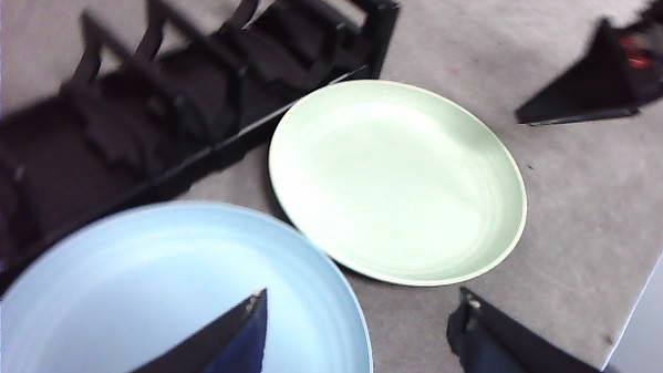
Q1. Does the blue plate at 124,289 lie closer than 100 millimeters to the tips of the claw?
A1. no

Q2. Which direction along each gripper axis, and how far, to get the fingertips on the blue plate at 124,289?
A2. 145 millimeters to the left; 85 millimeters down; 156 millimeters forward

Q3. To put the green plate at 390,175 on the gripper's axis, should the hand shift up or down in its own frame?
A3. down

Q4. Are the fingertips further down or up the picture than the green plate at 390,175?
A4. down

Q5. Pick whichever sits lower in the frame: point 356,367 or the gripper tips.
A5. point 356,367

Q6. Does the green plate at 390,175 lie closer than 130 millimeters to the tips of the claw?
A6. no

